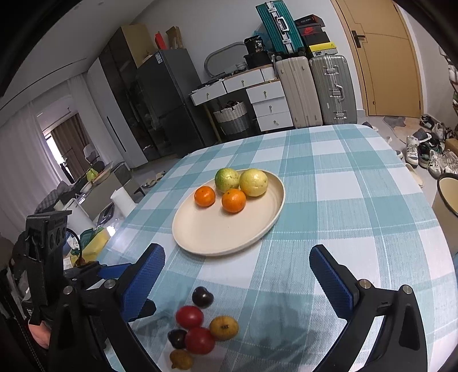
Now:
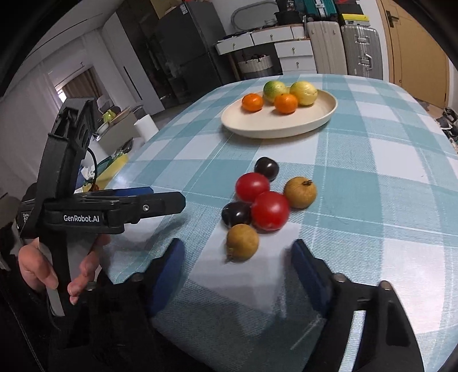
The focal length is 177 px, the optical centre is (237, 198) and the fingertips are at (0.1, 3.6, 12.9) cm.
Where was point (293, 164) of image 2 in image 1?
[230, 287]
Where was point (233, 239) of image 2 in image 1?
[173, 359]
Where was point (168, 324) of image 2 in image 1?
out of view
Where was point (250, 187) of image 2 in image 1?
[187, 319]
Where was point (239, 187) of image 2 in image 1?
[179, 317]
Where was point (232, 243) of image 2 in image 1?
[173, 361]
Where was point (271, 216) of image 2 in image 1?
[199, 346]
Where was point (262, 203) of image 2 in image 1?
[193, 335]
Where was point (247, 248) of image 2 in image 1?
[183, 366]
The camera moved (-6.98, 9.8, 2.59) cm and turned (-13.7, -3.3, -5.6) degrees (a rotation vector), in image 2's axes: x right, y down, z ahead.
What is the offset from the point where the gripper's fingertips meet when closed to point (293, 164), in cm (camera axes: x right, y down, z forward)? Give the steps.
Match in image 1: (230, 287)
Lens distortion: too large to triangulate
Estimated depth ≈ 19.3 cm
Right of the camera ≈ 6.5 cm
Down from the camera ≈ -3.8 cm
From the fingertips = (right, down, depth) − fingertips = (6.5, -3.8, 19.3) − (0.1, 3.6, 12.9) = (6.4, -7.4, 6.4) cm
Between the fingers? no
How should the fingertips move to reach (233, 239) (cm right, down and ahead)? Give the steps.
Match in image 1: (173, 359)
Lens distortion: too large to triangulate
Estimated depth ≈ 12.7 cm
Right of the camera = (x − centre x) × depth ÷ focal length = (233 − 237) × 12.7 ÷ 177 = -0.3 cm
Down from the camera = (y − centre y) × depth ÷ focal length = (239 − 198) × 12.7 ÷ 177 = 2.9 cm
From the fingertips = (right, down, depth) − fingertips = (-0.3, 2.9, 12.7) − (0.1, 3.6, 12.9) = (-0.4, -0.7, -0.2) cm
Between the fingers? yes
